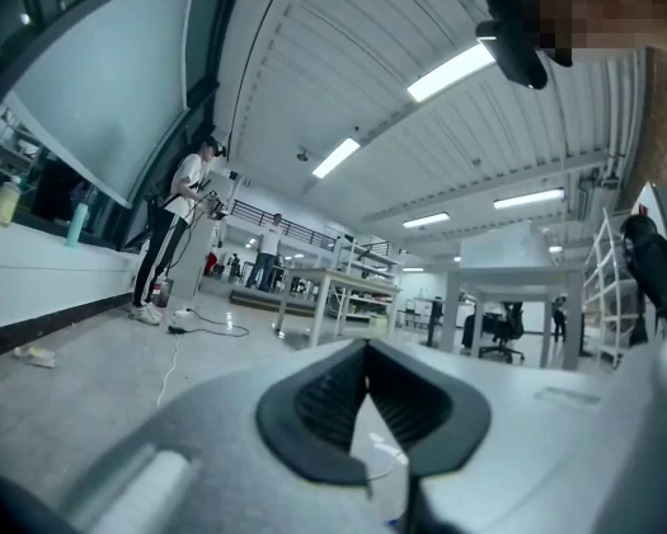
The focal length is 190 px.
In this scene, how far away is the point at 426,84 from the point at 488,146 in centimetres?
146.5

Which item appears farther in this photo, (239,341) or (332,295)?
(332,295)

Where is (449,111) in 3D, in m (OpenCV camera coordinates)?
(1.327, -1.833, 1.575)

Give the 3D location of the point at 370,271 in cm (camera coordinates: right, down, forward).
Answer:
(85.6, 11.1, 441.2)

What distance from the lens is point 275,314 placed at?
10.015 ft

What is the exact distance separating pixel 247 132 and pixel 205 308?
284.6 cm

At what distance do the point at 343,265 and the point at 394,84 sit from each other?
3.762 m

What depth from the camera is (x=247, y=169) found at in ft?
12.196

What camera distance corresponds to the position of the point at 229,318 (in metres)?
2.070

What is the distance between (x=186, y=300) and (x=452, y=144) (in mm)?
4109

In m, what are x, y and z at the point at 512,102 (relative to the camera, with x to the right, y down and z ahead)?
(1.933, -1.794, 1.096)

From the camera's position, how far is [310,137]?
8.677 feet

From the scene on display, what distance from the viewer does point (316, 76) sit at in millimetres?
1607

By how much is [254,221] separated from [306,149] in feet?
9.398

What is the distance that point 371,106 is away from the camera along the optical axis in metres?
1.854

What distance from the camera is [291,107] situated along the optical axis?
212.3 cm

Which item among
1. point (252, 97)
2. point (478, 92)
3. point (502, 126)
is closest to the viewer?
point (478, 92)

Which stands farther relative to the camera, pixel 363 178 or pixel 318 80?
pixel 363 178

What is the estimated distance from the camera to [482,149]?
190.2 cm

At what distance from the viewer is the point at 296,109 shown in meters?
2.145

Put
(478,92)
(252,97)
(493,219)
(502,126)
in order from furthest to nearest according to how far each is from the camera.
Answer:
1. (493,219)
2. (252,97)
3. (502,126)
4. (478,92)

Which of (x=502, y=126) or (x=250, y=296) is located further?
(x=250, y=296)

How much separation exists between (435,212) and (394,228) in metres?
1.212
